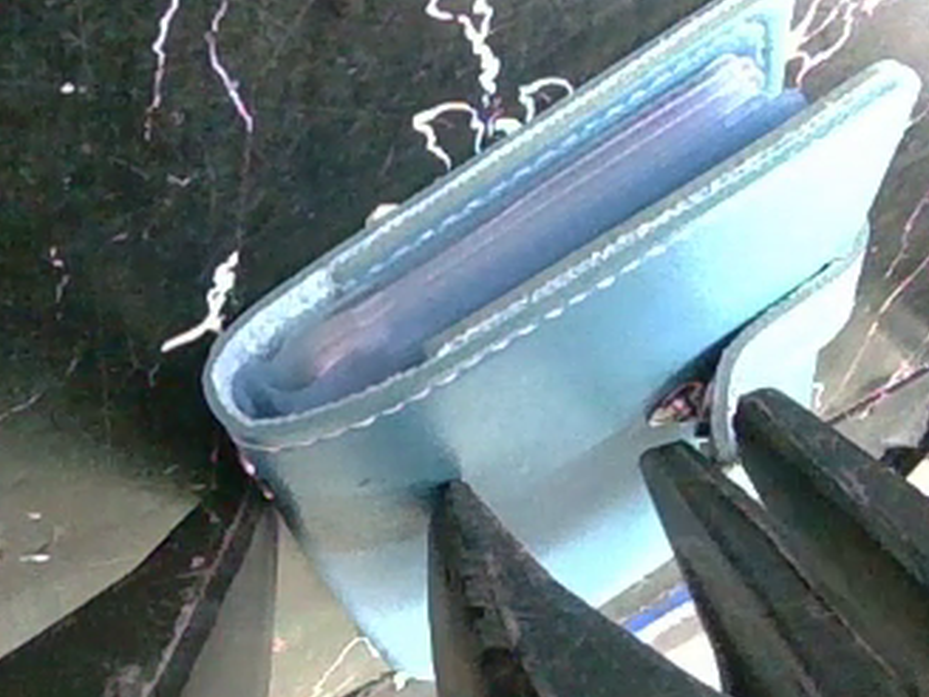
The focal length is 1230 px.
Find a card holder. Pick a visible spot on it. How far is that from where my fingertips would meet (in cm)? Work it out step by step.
Where the fingertips would meet: pixel (340, 478), depth ≈ 14.9 cm
Card holder: pixel (468, 349), depth ≈ 11.6 cm
Ahead = object depth − fingertip depth = 11.6 − 14.9 = -3.3 cm
Right of the fingertips ≈ 1.3 cm
Down from the fingertips ≈ -1.6 cm
Total distance = √(ahead² + right² + down²) = √((-3.3)² + 1.3² + (-1.6)²) = 3.9 cm
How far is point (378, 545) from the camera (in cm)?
14.5
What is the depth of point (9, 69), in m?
0.084
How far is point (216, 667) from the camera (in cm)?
9.8
